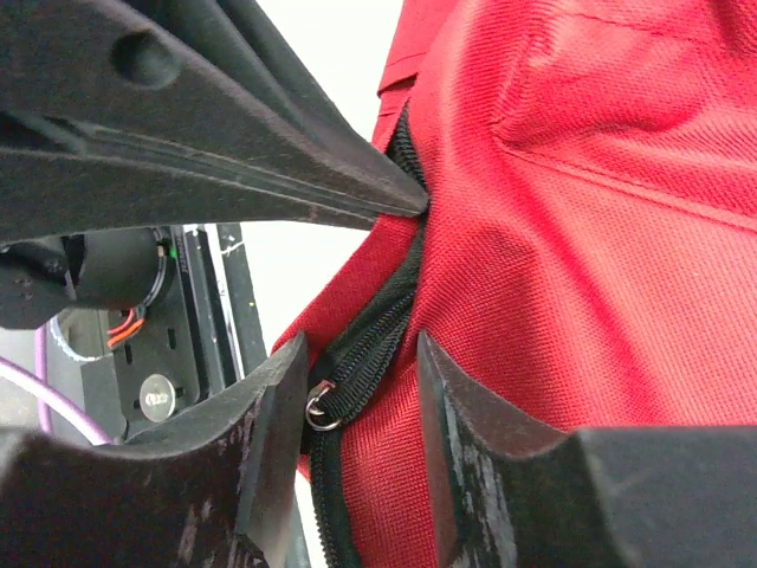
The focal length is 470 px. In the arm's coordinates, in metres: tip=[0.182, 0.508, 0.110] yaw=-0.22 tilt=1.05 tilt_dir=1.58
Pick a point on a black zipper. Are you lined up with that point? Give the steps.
Black zipper: at (350, 367)
Going straight down, the gripper lands at: (362, 347)
Error right in the image ≈ 0.003 m
Error up in the image ≈ -0.005 m
Image right, in the arm's axes = (cos(yaw), sin(yaw)) = (cos(-0.22), sin(-0.22)) = (0.976, -0.218)
Image up, in the arm's axes = (-sin(yaw), cos(yaw)) = (0.218, 0.976)
Move = error right * image right + error up * image up = 0.003 * (0.976, -0.218) + (-0.005) * (0.218, 0.976) = (0.002, -0.006) m
Target = tip + move = (0.182, 0.508) + (0.002, -0.006) = (0.184, 0.502) m
Distance to move = sqrt(0.002^2 + (-0.006)^2) = 0.006 m
Lined up (within 0.02 m)? 0.006 < 0.02, so yes
